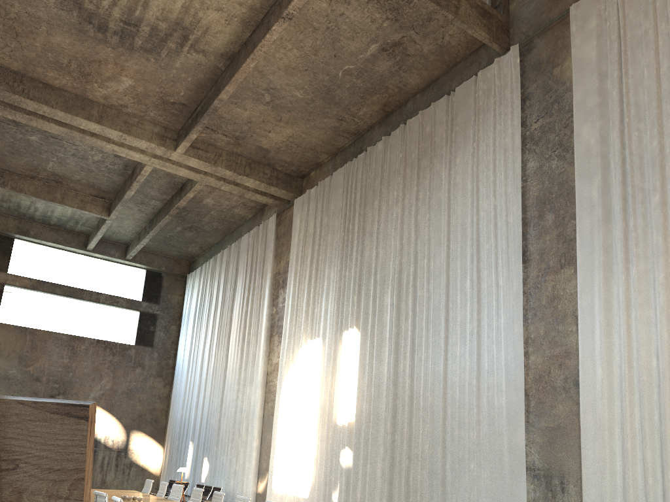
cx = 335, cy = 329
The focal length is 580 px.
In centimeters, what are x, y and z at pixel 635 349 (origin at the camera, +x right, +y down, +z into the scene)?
(369, 25, 705)

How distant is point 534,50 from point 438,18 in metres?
1.82

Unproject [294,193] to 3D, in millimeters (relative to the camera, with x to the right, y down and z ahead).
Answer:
(-1119, -3756, 15996)

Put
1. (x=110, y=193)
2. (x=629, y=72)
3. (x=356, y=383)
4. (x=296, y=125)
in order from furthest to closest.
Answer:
(x=110, y=193), (x=296, y=125), (x=356, y=383), (x=629, y=72)

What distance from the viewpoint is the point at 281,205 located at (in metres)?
16.7

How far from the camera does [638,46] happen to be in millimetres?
7793

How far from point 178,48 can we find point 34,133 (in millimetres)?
5795

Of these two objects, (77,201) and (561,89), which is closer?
(561,89)

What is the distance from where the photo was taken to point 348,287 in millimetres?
12799

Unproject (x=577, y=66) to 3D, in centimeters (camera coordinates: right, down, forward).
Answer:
(362, -392, 860)

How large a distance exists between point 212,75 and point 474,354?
8.04 metres

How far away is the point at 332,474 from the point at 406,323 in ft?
12.0

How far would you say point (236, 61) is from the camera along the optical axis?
446 inches

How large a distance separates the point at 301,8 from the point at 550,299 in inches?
264

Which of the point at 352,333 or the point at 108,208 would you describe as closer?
the point at 352,333

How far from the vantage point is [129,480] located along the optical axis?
2134cm

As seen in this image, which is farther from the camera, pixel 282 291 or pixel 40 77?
pixel 282 291

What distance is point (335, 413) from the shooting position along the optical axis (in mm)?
12289

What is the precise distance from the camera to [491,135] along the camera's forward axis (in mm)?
9869

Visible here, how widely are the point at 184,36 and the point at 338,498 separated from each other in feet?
31.3

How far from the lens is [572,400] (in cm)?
781

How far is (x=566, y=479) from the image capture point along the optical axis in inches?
301

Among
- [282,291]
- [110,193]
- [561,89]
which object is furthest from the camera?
[110,193]
